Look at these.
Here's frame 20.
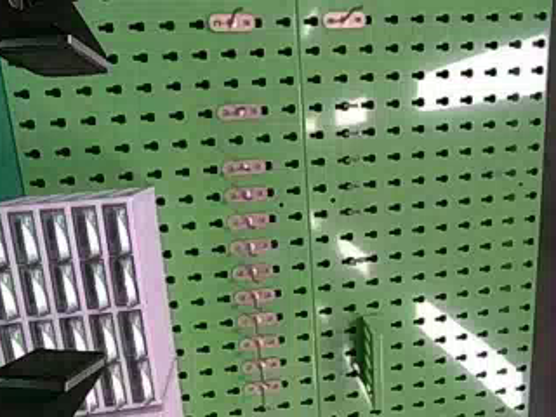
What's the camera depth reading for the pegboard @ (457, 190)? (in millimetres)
739 millimeters.

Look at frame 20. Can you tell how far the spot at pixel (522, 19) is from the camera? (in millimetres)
700 millimeters.

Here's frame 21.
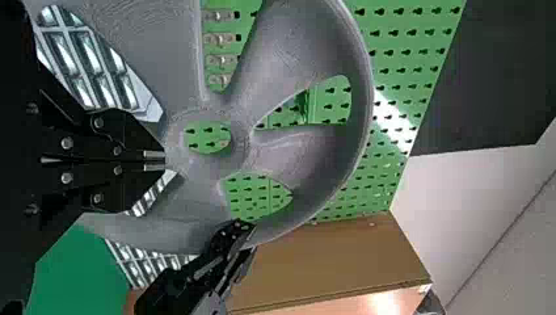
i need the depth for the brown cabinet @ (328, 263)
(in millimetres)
1033 millimeters.

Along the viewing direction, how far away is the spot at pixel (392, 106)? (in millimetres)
845 millimeters.

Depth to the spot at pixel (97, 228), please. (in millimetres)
277 millimeters.

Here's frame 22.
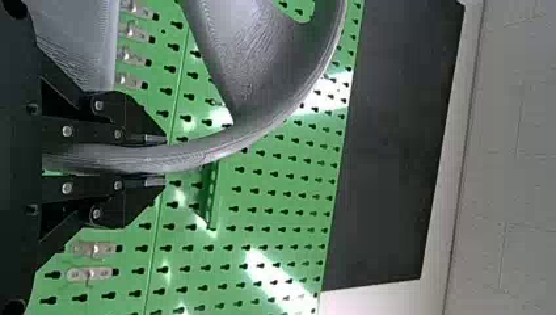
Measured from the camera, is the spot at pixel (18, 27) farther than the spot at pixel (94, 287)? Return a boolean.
False

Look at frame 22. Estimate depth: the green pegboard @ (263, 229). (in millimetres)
766 millimeters.

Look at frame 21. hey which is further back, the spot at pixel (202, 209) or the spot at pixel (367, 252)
The spot at pixel (367, 252).

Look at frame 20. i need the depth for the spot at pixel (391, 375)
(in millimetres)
790 millimeters.

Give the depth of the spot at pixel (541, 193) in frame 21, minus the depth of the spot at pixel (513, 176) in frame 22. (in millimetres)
190 millimeters.

